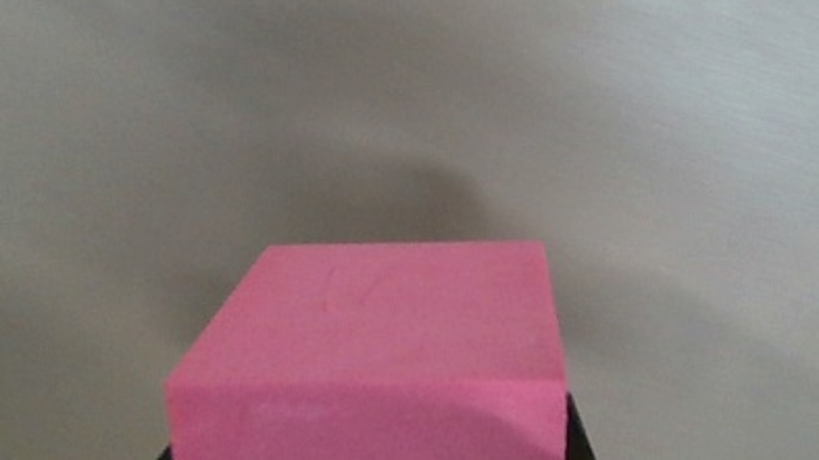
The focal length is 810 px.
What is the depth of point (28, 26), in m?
0.238
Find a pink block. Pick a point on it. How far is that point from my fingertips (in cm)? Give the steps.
Where the fingertips would meet: at (387, 425), depth ~ 16.4 cm
Pink block: at (367, 400), depth ~ 11.5 cm
Forward = object depth - fingertip depth = 11.5 - 16.4 = -4.9 cm
Right of the fingertips ~ 0.0 cm
Down from the fingertips ~ -2.1 cm
Total distance = sqrt(forward**2 + right**2 + down**2) = sqrt((-4.9)**2 + 0.0**2 + (-2.1)**2) = 5.3 cm
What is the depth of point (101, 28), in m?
0.235
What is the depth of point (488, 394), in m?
0.115
